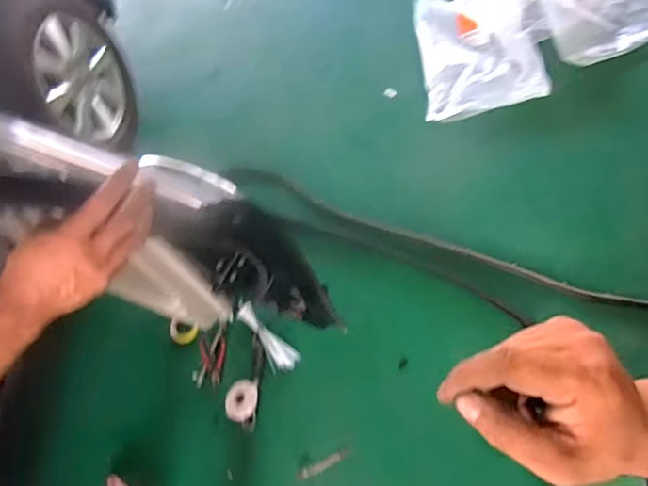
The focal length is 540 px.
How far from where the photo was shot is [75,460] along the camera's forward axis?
1.505 meters

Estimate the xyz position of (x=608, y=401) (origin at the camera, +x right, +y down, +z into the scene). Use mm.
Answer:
(150, 83, 285)

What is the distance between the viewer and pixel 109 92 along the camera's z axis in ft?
6.373

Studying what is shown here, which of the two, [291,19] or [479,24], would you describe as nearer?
[479,24]

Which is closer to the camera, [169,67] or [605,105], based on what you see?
[605,105]

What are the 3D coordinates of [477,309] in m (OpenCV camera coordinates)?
(0.411, 0.178, 1.453)

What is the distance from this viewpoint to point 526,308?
1.438 metres

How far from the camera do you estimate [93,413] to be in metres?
1.561

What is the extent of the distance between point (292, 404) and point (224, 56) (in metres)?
1.407

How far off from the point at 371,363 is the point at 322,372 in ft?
0.467

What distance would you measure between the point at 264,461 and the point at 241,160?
979mm

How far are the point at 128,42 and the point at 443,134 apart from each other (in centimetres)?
125.8

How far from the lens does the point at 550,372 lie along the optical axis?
0.963 feet

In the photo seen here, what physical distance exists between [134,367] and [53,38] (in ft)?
3.634

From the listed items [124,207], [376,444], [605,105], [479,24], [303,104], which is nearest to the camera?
[124,207]

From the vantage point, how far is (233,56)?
2183 mm

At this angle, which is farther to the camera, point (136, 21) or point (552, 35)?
point (136, 21)

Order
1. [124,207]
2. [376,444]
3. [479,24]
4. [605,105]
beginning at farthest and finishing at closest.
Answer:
[479,24] → [605,105] → [376,444] → [124,207]

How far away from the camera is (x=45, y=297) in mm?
501

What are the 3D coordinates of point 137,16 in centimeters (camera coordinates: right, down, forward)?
(-73.6, -89.2, 213.2)

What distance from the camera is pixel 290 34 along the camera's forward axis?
2185mm

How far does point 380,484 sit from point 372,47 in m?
1.565

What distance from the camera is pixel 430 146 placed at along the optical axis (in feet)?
5.704
